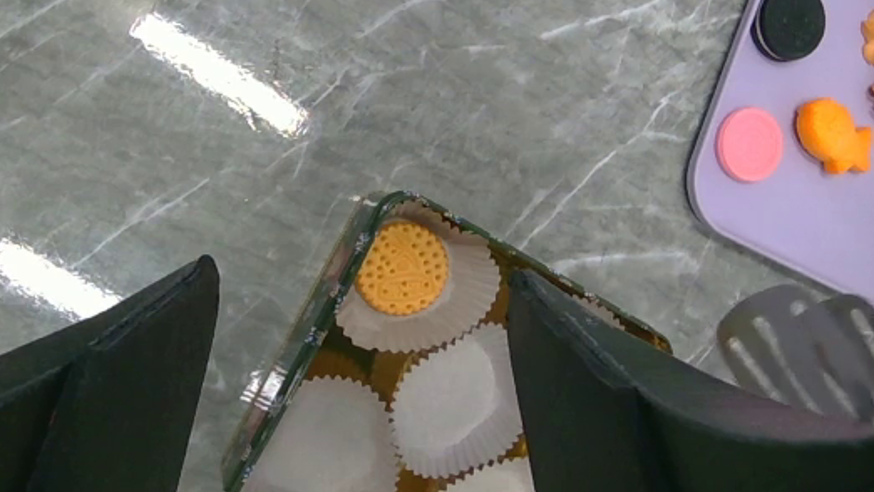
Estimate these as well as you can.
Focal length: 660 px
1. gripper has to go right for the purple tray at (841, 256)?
Yes
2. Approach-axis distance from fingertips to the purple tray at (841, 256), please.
16.0 cm
